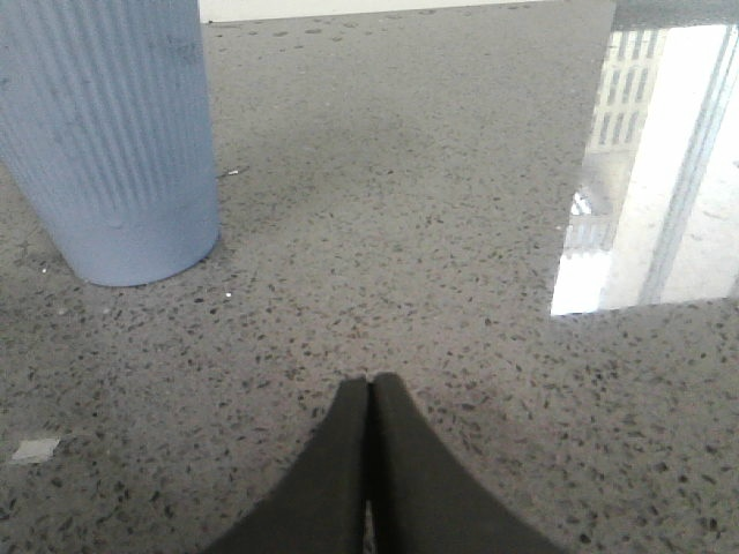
how far between the pale blue ribbed cup @ x=110, y=139 and the speckled grey countertop @ x=439, y=231
In mm, please.
122 millimetres

Measure the straight-line distance from pixel x=170, y=337 to pixel x=125, y=339. In mm, please.
14 millimetres

Could you check if the speckled grey countertop @ x=439, y=231 is closer to the camera than 460 millimetres? Write 1 for yes and 0 for no.
1

The pale blue ribbed cup @ x=110, y=139 is how far from the camera (mm)?
164 millimetres

Work out how far pixel x=428, y=115 is from pixel x=646, y=428. In mm, please.
215 millimetres

Quick one: depth of pixel x=125, y=339 (mm)?
180 millimetres

Is pixel x=471, y=177 or is pixel x=240, y=241 the farther one from the camera?
pixel x=471, y=177

